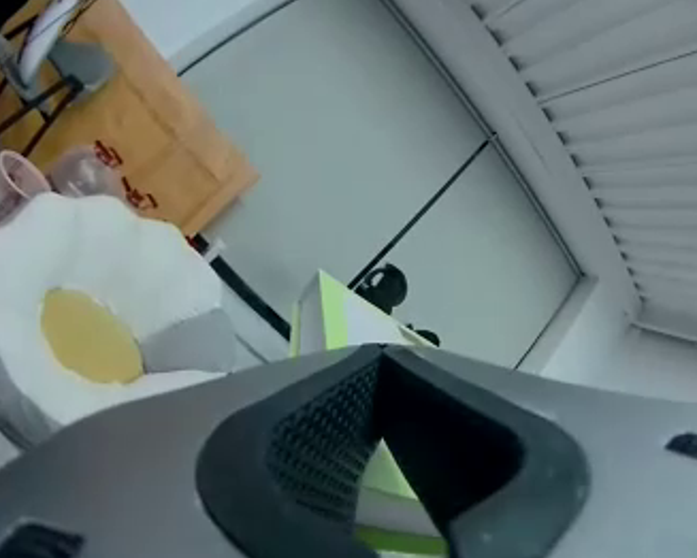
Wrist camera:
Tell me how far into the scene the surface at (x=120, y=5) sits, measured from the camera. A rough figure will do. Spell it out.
one hundred sixteen centimetres

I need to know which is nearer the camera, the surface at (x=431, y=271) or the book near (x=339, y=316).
the book near (x=339, y=316)

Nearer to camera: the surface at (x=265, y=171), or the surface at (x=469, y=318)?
the surface at (x=265, y=171)

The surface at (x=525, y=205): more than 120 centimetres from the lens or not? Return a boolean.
true

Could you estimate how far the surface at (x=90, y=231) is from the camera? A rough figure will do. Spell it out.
ninety-one centimetres

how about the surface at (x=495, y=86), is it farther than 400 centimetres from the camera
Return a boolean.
false

